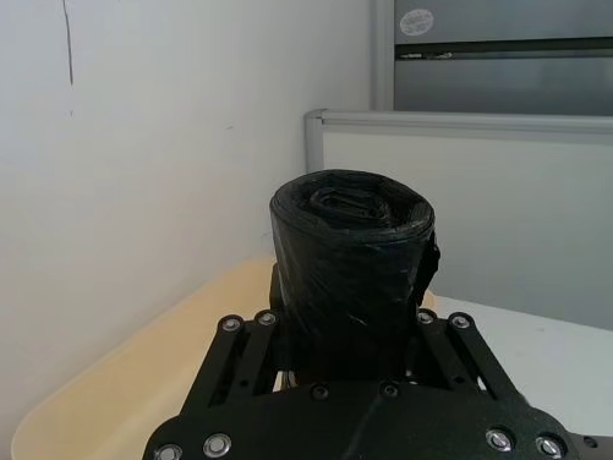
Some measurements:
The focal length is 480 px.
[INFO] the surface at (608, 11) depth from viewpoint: 34 inches
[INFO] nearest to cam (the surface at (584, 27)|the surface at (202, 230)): The surface at (202, 230)
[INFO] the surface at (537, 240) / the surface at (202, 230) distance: 20 inches
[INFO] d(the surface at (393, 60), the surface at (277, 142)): 18 inches
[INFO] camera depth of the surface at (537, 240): 29 inches
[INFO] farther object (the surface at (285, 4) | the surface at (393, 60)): The surface at (393, 60)
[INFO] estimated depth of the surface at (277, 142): 30 inches
